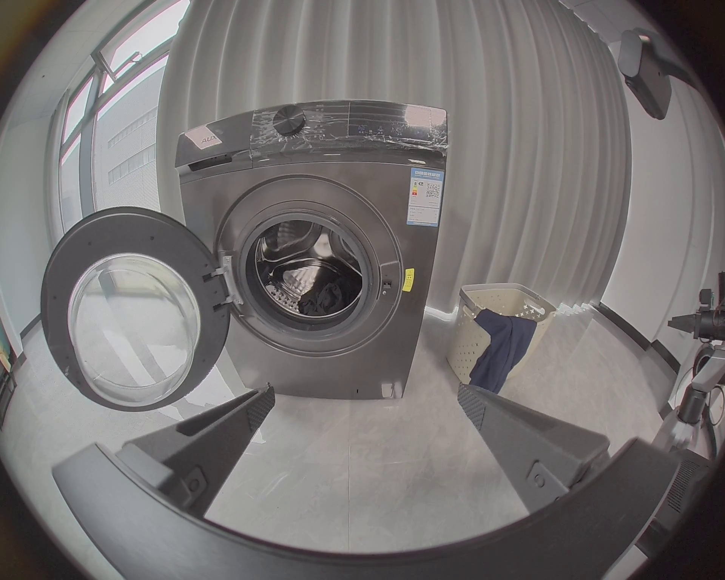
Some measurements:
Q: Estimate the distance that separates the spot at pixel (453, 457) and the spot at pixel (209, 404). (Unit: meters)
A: 0.869 meters.
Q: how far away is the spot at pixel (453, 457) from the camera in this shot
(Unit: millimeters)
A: 450 millimeters.
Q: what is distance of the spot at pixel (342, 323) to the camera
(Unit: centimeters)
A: 48.9 centimeters.
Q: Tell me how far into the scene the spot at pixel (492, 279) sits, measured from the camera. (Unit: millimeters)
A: 1046 millimeters.
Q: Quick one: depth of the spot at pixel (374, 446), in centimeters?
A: 50.3 centimeters.
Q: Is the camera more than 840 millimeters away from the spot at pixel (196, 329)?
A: No.
